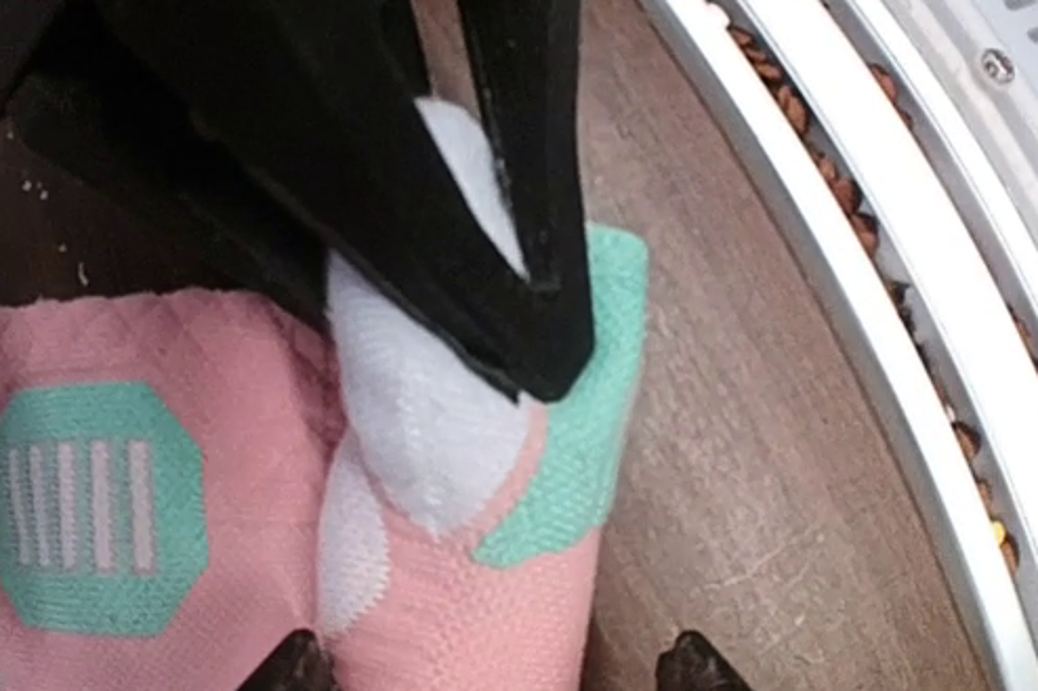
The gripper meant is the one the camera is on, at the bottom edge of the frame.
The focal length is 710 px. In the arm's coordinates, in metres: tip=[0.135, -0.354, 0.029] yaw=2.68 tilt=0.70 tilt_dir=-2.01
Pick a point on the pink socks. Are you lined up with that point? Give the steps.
Pink socks: at (238, 385)
Where the gripper would land, going straight down: (494, 669)
Error right in the picture: about -0.043 m
Error up in the picture: about 0.043 m
Picture right, in the arm's axes = (cos(yaw), sin(yaw)) = (cos(2.68), sin(2.68)) = (-0.895, 0.445)
Picture up, in the arm's axes = (-sin(yaw), cos(yaw)) = (-0.445, -0.895)
Move = error right * picture right + error up * picture up = -0.043 * (-0.895, 0.445) + 0.043 * (-0.445, -0.895) = (0.019, -0.058) m
Target = tip + move = (0.135, -0.354) + (0.019, -0.058) = (0.154, -0.412) m
Distance to move = sqrt(0.019^2 + (-0.058)^2) = 0.061 m
Lined up (within 0.02 m)? 0.061 >= 0.02, so no
